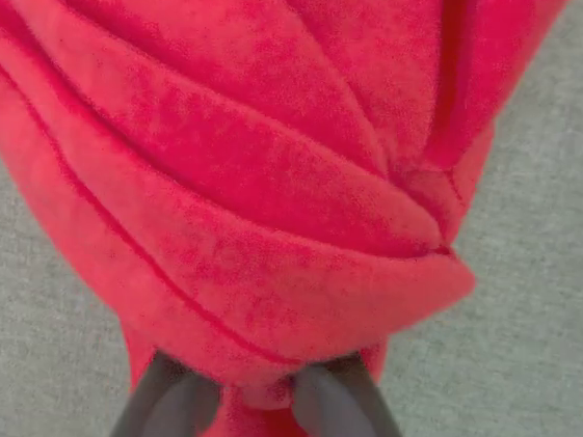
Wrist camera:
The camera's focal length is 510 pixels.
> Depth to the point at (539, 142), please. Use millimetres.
roughly 118 millimetres
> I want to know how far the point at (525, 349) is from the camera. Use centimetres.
roughly 12.8 centimetres
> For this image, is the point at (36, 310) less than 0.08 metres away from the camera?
no
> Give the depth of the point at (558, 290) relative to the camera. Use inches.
roughly 4.9 inches
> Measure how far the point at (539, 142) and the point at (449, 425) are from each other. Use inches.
roughly 2.9 inches
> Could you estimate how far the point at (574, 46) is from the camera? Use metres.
roughly 0.115 metres
